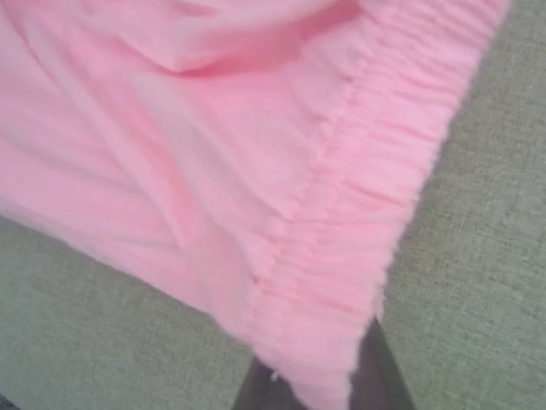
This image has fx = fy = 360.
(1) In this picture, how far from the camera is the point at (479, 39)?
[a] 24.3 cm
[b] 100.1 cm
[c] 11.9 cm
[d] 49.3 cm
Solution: c
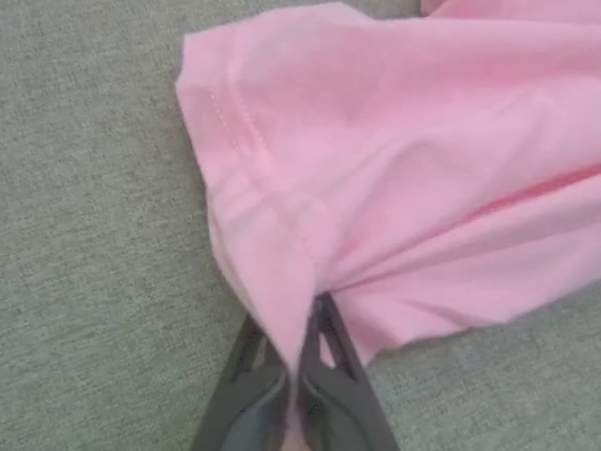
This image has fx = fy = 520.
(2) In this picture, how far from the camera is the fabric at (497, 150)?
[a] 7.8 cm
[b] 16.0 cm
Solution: b
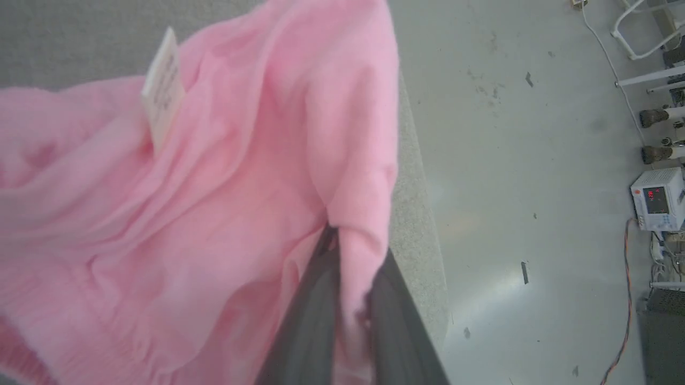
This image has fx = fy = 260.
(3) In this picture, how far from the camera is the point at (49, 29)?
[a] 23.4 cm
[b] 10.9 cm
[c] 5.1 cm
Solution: b
